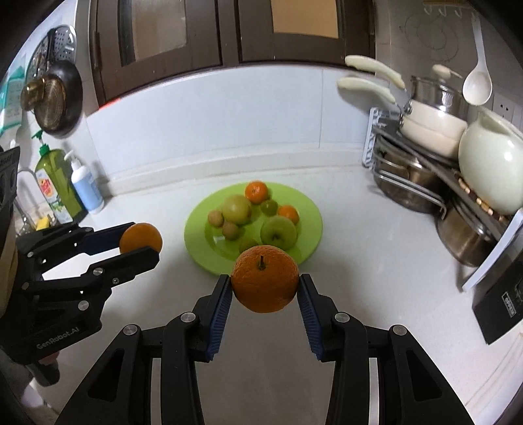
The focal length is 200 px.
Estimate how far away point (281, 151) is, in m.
0.455
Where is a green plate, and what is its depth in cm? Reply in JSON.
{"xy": [216, 254], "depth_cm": 28.5}
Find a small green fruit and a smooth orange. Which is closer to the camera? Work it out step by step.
Small green fruit: at (269, 207), depth ≈ 33.6 cm
Smooth orange: at (265, 275), depth ≈ 10.2 cm
Compare the depths: 10.2 < 33.6
Closer: smooth orange
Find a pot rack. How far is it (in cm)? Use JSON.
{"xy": [382, 121], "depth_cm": 37.7}
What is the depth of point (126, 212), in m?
0.397
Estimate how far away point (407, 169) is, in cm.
30.5
